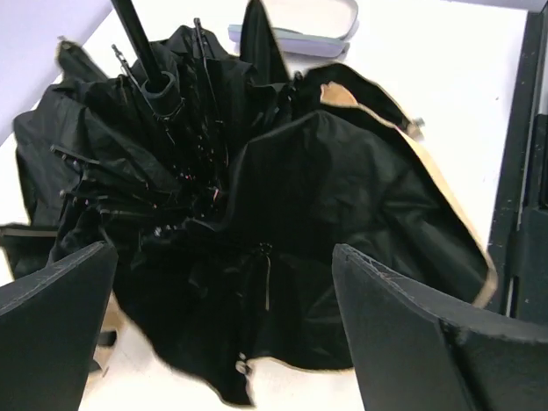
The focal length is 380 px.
Give a pixel on the canopy, and its distance along the optical axis in inches. Answer "None" if you can't see it.
Answer: (320, 194), 9.5 inches
Compute the depth of the spot at (356, 291) in camera coordinates. Report lengths in inches.
Answer: 4.7 inches
Checking: how far is the spot at (400, 325) from my camera right now in inches?
Answer: 3.5 inches
